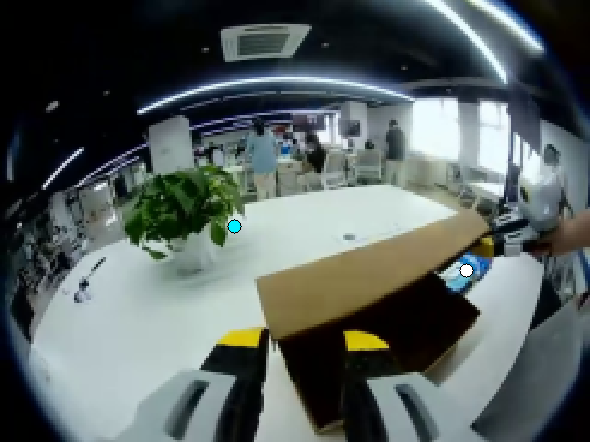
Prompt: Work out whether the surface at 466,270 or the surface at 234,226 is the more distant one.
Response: surface at 234,226

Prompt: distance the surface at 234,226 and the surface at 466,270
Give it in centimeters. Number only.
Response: 80.7

